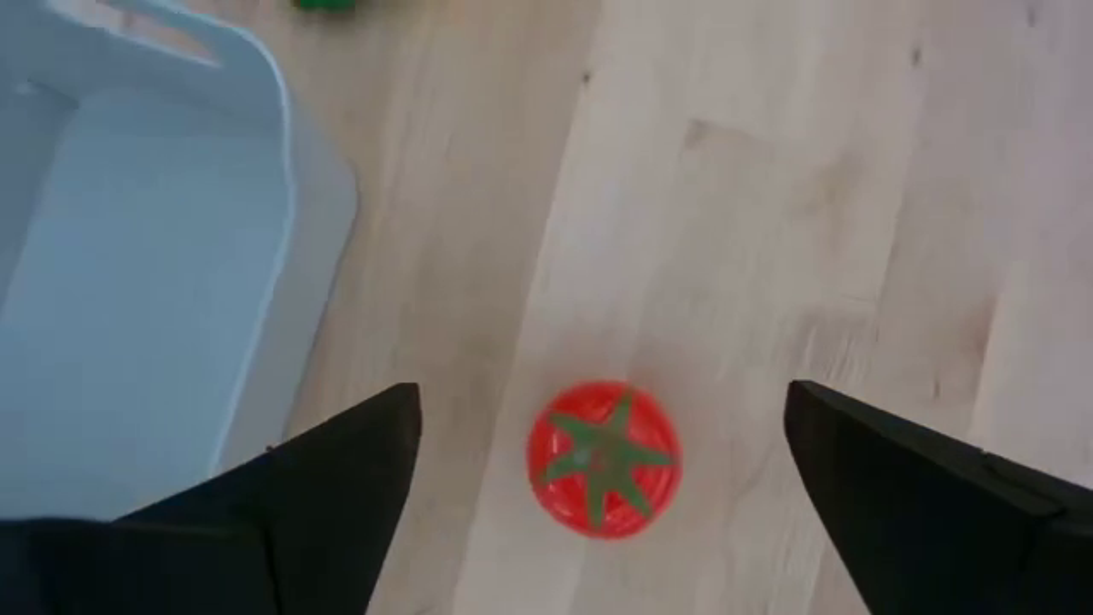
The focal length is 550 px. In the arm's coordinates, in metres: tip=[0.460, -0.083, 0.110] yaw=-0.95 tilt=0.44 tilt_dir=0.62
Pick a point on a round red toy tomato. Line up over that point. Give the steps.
Round red toy tomato: pixel (602, 443)
Where the gripper would land: (580, 385)
Error right in the picture: about 0.006 m
Error up in the picture: about -0.018 m
Picture right, in the arm's axes = (cos(yaw), sin(yaw)) = (cos(-0.95), sin(-0.95)) = (0.582, -0.813)
Picture up, in the arm's axes = (-sin(yaw), cos(yaw)) = (0.813, 0.582)
Move = error right * picture right + error up * picture up = 0.006 * (0.582, -0.813) + (-0.018) * (0.813, 0.582) = (-0.011, -0.015) m
New position = tip + move = (0.460, -0.083) + (-0.011, -0.015) = (0.449, -0.098) m
Length of the move = sqrt((-0.011)^2 + (-0.015)^2) = 0.019 m
Lined up already (within 0.02 m)? 0.019 < 0.02, so yes
